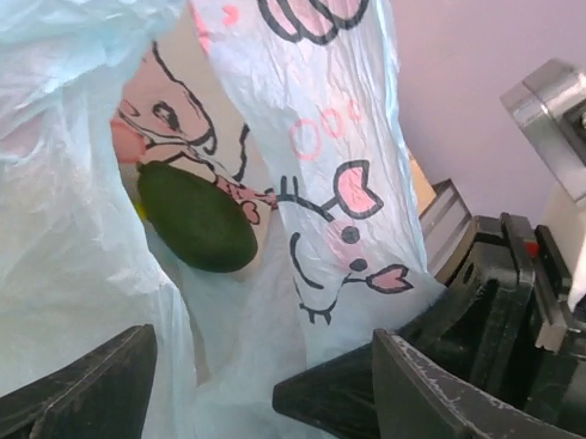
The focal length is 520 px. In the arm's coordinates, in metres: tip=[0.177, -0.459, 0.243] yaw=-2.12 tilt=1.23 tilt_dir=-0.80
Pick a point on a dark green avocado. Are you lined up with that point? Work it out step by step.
Dark green avocado: pixel (199, 219)
Going straight down, the gripper lands at: (70, 383)
Error right in the picture ≈ 0.061 m
Error up in the picture ≈ 0.110 m
Picture right, in the arm's axes = (cos(yaw), sin(yaw)) = (cos(-2.12), sin(-2.12)) = (-0.522, -0.853)
Picture up, in the arm's axes = (-sin(yaw), cos(yaw)) = (0.853, -0.522)
Move = error right × picture right + error up × picture up = 0.061 × (-0.522, -0.853) + 0.110 × (0.853, -0.522) = (0.062, -0.109) m
Target = tip + move = (0.177, -0.459) + (0.062, -0.109) = (0.239, -0.568) m
Distance to move = √(0.062² + (-0.109)²) = 0.125 m
Lined up (within 0.02 m)? 0.125 ≥ 0.02, so no
